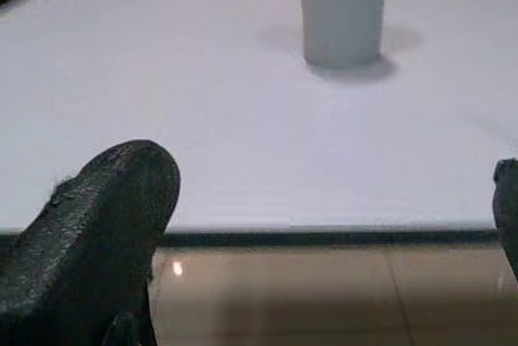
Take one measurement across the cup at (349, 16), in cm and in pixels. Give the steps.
True size ≈ 7.3 cm
Edge pixels: (302, 16), (383, 16)
Size in pixels = 383 − 302 = 81 px
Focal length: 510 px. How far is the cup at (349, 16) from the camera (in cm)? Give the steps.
Depth = focal length × true size / size in pixels = 510 × 7.3 / 81 = 46.0 cm
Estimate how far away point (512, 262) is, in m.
0.09
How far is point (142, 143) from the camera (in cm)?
9.7
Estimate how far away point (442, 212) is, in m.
0.28
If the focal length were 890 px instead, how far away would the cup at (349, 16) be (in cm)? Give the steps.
Depth = focal length × true size / size in pixels = 890 × 7.3 / 81 = 80.2 cm
